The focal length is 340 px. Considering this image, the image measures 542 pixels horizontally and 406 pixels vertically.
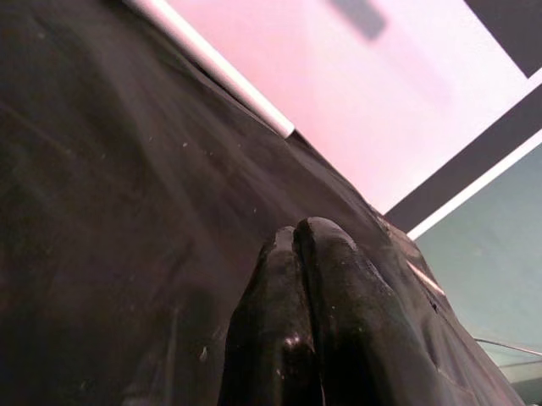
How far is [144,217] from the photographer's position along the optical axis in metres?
0.160

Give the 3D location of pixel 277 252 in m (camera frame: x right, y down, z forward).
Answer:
(0.001, 0.012, 0.078)

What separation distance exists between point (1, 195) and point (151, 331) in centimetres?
7.2

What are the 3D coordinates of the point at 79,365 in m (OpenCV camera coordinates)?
(-0.059, 0.052, 0.105)

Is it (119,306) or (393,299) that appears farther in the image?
(119,306)

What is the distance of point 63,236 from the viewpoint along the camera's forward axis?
0.129 m

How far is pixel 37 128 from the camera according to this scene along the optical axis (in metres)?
0.150

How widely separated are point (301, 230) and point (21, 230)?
0.100m

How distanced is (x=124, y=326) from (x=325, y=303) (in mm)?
92

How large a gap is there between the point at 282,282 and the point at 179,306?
9.3cm

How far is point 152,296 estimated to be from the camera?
0.139 meters

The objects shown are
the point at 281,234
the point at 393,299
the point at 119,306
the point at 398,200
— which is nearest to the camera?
the point at 393,299

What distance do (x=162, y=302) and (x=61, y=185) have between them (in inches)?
2.52

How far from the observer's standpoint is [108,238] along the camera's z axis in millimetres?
142

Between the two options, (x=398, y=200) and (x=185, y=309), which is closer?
(x=185, y=309)

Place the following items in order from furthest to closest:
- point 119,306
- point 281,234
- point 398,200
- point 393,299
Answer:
point 398,200
point 119,306
point 281,234
point 393,299

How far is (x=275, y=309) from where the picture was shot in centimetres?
6.2

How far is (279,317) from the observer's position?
0.198 ft

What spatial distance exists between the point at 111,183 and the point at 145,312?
6.4 centimetres

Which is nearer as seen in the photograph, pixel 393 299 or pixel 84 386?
pixel 393 299

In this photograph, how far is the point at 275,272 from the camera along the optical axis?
0.070m

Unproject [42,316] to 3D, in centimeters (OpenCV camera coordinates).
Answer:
(-7.2, 3.8, 10.7)

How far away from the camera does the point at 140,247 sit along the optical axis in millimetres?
150
